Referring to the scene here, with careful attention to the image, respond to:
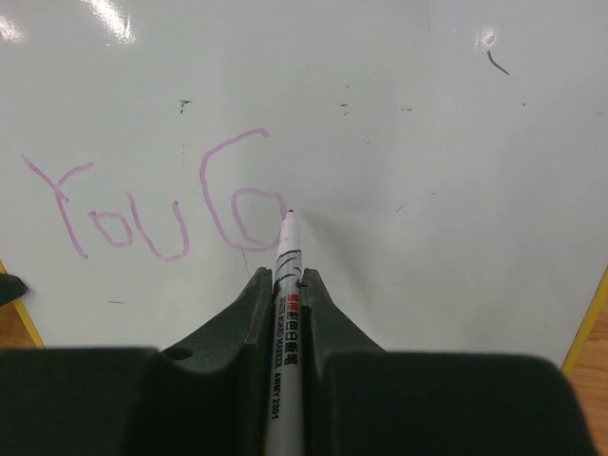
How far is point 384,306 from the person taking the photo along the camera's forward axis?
9.09 inches

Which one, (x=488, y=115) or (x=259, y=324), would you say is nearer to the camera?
(x=259, y=324)

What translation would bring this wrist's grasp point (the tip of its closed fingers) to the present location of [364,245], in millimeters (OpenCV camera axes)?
(36, -10, 63)

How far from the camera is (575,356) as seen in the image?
0.778 feet

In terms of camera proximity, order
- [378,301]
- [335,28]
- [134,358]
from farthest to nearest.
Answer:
[378,301] → [335,28] → [134,358]

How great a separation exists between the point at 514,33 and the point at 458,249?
0.330ft

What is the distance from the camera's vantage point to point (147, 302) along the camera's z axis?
0.249 m

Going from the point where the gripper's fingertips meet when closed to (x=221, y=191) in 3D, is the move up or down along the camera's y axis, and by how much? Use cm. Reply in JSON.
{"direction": "up", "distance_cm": 3.7}

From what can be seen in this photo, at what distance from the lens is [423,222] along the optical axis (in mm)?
202

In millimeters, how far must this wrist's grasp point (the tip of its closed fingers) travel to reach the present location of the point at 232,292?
98

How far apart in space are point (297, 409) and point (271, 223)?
0.135 metres

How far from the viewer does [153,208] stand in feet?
0.703

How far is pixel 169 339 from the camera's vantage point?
263 millimetres

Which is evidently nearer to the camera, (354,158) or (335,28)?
(335,28)

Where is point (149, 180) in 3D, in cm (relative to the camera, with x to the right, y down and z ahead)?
(-7.8, -2.4, 20.6)

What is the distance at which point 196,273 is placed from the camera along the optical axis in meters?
0.234

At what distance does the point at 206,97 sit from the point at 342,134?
63mm

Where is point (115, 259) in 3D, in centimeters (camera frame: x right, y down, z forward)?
(-10.8, 1.8, 23.5)

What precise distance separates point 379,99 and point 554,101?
7.3 centimetres

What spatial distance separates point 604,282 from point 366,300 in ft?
0.409

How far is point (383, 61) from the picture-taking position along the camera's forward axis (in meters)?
0.167

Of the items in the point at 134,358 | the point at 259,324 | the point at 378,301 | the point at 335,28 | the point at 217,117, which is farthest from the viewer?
the point at 378,301

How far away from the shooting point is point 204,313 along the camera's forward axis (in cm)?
24.9

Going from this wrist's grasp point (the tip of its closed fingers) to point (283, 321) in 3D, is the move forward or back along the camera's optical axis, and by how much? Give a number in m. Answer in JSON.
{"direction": "back", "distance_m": 0.040}

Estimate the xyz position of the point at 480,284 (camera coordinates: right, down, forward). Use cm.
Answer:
(9.4, 3.0, 21.7)

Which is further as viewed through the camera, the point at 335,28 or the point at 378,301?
the point at 378,301

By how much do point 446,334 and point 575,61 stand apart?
15.2 centimetres
